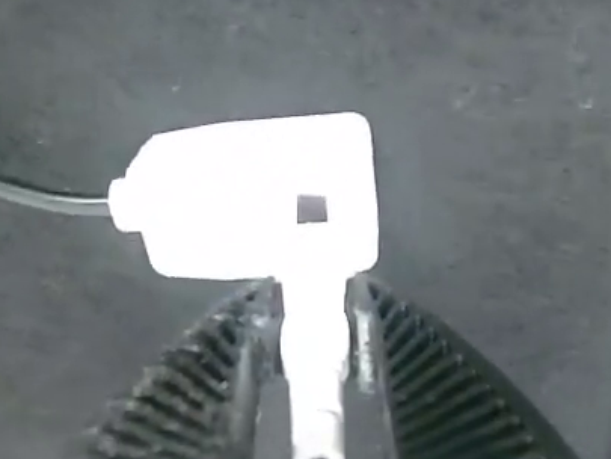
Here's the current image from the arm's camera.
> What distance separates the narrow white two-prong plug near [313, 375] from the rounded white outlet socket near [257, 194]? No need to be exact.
0.04 meters
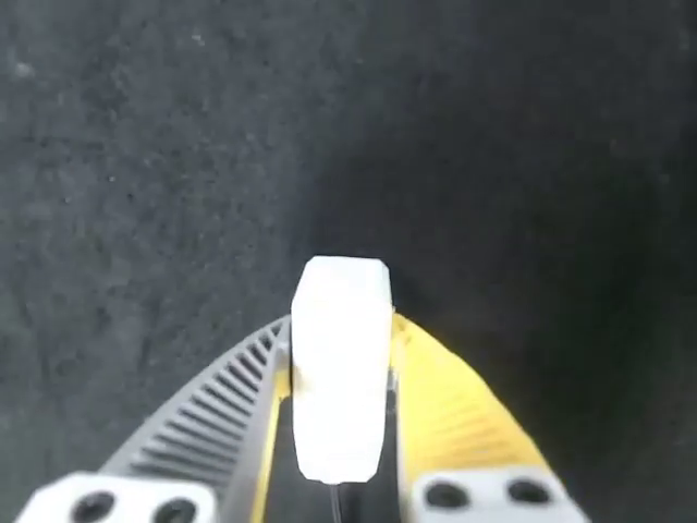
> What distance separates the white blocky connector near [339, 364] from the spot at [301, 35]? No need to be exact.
0.07 meters
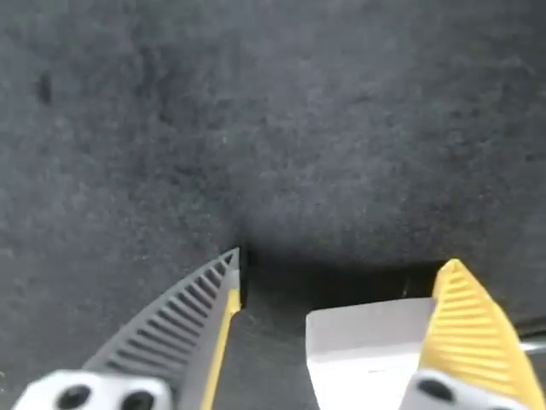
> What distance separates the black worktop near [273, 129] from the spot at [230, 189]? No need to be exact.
0.02 meters
